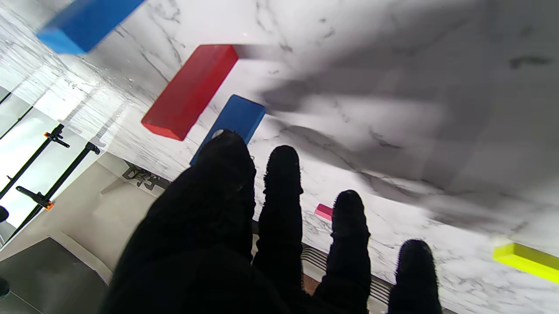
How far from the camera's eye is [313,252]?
1.841 ft

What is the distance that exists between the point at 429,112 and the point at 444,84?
0.041ft

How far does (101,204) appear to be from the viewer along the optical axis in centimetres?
84.8

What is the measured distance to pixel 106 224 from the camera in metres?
0.808

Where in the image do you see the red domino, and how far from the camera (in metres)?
[190,91], 0.087 metres

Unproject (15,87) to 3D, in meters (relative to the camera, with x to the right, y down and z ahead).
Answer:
(-0.554, -0.170, 0.500)

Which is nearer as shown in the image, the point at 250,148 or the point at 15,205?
the point at 250,148

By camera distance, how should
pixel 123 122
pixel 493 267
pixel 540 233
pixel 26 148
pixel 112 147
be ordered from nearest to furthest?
pixel 540 233 < pixel 493 267 < pixel 123 122 < pixel 112 147 < pixel 26 148

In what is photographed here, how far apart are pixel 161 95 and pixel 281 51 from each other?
1.92 inches

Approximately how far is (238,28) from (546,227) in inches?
5.98

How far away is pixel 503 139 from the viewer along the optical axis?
7.4cm

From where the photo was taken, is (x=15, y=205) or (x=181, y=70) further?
(x=15, y=205)

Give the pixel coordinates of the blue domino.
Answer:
(238, 115)

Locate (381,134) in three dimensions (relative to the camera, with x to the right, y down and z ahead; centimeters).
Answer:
(4.5, -1.3, 9.9)

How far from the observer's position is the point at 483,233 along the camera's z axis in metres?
0.131

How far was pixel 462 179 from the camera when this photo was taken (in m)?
0.100

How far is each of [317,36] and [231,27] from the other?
0.109ft

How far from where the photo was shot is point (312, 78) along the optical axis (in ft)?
0.295

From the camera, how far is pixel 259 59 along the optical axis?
0.094m
